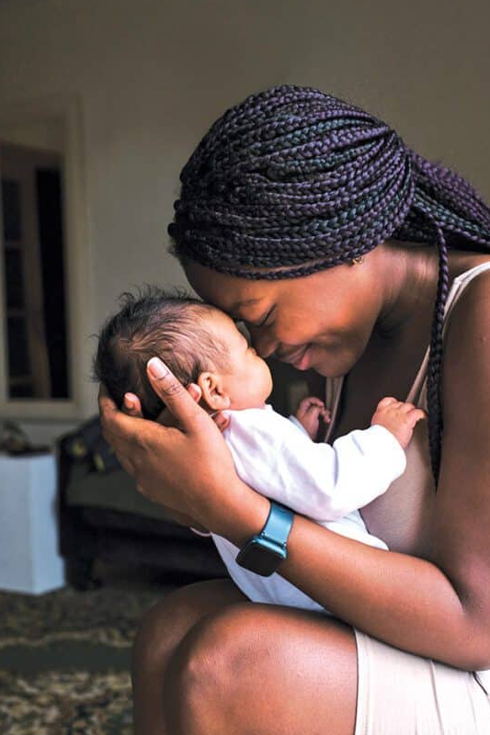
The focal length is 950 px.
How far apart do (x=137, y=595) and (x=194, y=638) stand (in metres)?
2.92

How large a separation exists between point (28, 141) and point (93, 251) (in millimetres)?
766

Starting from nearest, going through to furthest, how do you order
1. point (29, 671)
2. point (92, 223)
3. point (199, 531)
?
point (199, 531) < point (29, 671) < point (92, 223)

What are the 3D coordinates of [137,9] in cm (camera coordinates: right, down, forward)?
(-55, -182, 489)

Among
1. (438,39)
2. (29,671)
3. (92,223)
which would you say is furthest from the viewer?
(92,223)

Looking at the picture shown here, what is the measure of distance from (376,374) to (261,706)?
53 centimetres

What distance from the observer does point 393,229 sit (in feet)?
3.79

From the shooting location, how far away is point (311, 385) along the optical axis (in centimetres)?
156

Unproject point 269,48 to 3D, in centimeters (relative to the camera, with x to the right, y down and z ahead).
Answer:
(12, -149, 449)

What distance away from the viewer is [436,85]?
3982mm

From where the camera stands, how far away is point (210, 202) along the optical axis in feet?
3.73

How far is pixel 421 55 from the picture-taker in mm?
4010

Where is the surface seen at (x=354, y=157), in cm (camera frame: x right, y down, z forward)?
(13, -25, 113)

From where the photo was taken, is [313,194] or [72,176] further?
[72,176]

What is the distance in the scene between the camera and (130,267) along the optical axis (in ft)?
16.2

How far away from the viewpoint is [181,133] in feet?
15.7

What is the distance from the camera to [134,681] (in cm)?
124

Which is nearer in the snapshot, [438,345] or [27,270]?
[438,345]

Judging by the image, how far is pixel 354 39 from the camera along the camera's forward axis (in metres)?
4.23

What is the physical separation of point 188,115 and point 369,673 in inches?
161

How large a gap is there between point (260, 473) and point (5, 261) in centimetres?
455

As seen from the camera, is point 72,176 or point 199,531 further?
point 72,176

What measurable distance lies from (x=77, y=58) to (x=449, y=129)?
7.11ft
